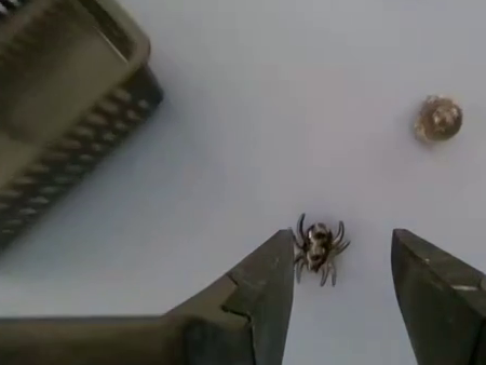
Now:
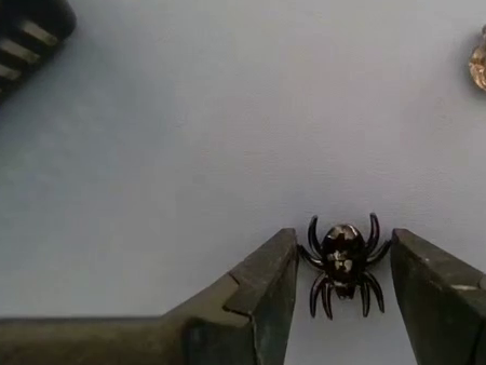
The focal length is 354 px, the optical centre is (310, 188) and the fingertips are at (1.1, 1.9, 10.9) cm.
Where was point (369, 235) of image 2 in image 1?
[337, 233]
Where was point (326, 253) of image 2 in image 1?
[307, 240]
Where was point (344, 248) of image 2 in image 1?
[319, 239]
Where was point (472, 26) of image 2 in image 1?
[417, 96]
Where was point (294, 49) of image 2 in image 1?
[302, 110]
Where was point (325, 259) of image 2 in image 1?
[306, 244]
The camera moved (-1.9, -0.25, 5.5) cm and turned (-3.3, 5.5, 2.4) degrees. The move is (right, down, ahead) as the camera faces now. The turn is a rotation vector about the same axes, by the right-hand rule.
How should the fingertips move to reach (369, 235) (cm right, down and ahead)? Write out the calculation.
Match in image 1: (337, 233)
Lens distortion: small
Corrected for the turn = (337, 233) rotated by (3.3, -5.5, -2.4) degrees = (304, 212)
Parallax in x = 304 - 369 = -65 px
Pixels from centre = 304 - 310 = -6 px
Depth = (focal length * move right - pixels from centre * move ahead) / parallax = (354 * (-1.9) - (-6) * 5.5) / (-65) = (-672.6 - (-33)) / (-65) = -639.6 / (-65) = 9.8 cm
Right of the camera = (x - centre x) * depth / focal length = (369 - 310) * 9.8 / 354 = 1.6 cm
Down from the camera = (y - centre y) * depth / focal length = (235 - 188) * 9.8 / 354 = 1.3 cm
Offset = (right, down, depth) - fingertips = (1.6, 1.3, 9.8) - (1.1, 1.9, 10.9) = (0.5, -0.6, -1.1) cm
Between the fingers? yes
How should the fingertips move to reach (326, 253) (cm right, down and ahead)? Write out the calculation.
Match in image 1: (307, 240)
Lens distortion: small
Corrected for the turn = (307, 240) rotated by (3.3, -5.5, -2.4) degrees = (275, 220)
Parallax in x = 275 - 326 = -51 px
Pixels from centre = 275 - 310 = -35 px
Depth = (focal length * move right - pixels from centre * move ahead) / parallax = (354 * (-1.9) - (-35) * 5.5) / (-51) = (-672.6 - (-192.5)) / (-51) = -480.1 / (-51) = 9.4 cm
Right of the camera = (x - centre x) * depth / focal length = (326 - 310) * 9.4 / 354 = 0.4 cm
Down from the camera = (y - centre y) * depth / focal length = (253 - 188) * 9.4 / 354 = 1.7 cm
Offset = (right, down, depth) - fingertips = (0.4, 1.7, 9.4) - (1.1, 1.9, 10.9) = (-0.7, -0.2, -1.5) cm
Between the fingers? yes
